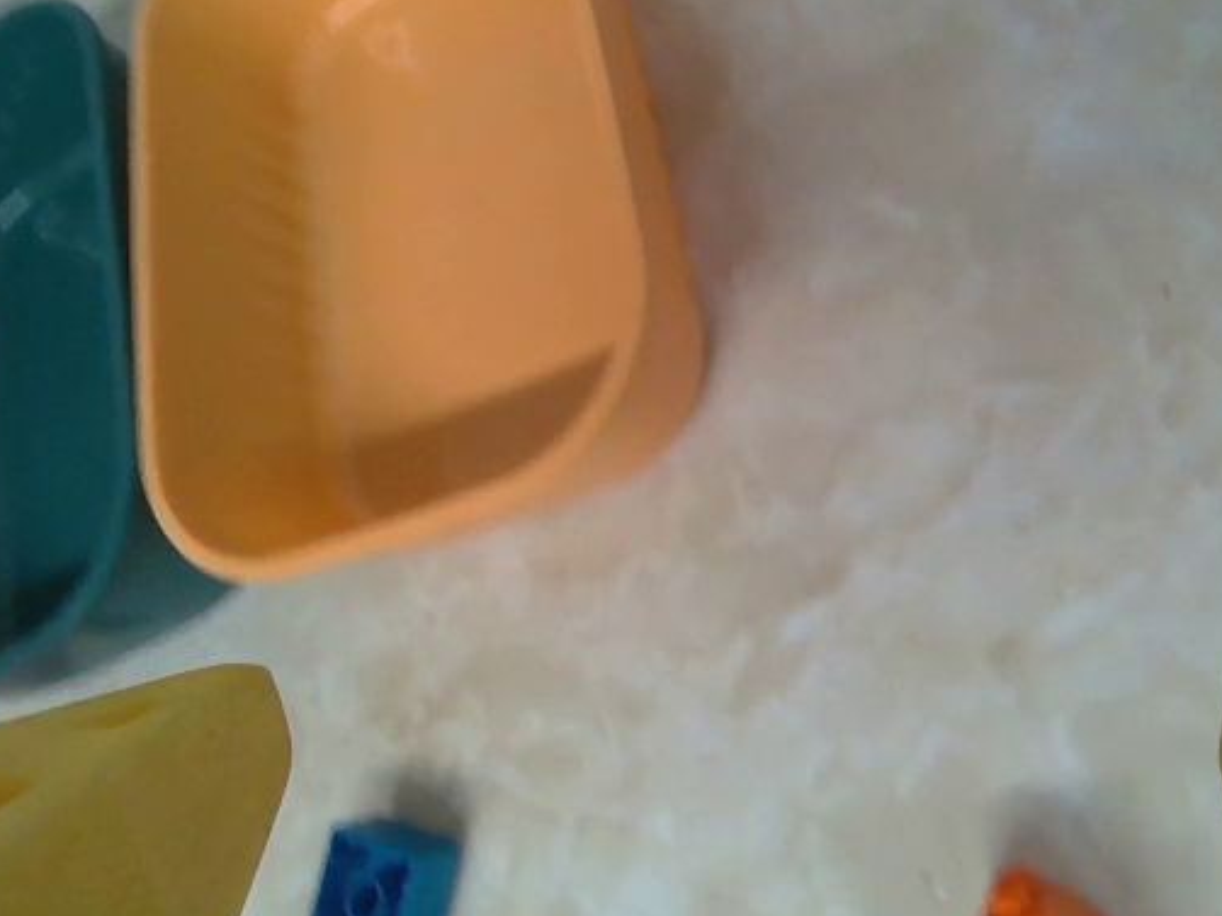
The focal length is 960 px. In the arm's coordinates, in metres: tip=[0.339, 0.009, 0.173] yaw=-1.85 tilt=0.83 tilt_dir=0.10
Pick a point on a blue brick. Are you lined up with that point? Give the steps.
Blue brick: at (385, 880)
Spot straight below the gripper: (999, 674)
Gap right in the image ≈ -0.167 m
Gap up in the image ≈ -0.054 m
Image right, in the arm's axes = (cos(yaw), sin(yaw)) = (cos(-1.85), sin(-1.85)) = (-0.276, -0.961)
Image up, in the arm's axes = (-sin(yaw), cos(yaw)) = (0.961, -0.276)
Move = gap right × image right + gap up × image up = -0.167 × (-0.276, -0.961) + (-0.054) × (0.961, -0.276) = (-0.006, 0.175) m
Goal = tip + move = (0.339, 0.009) + (-0.006, 0.175) = (0.333, 0.184) m
Distance to move = √((-0.006)² + 0.175²) = 0.175 m
Lined up (within 0.02 m)? 0.175 ≥ 0.02, so no
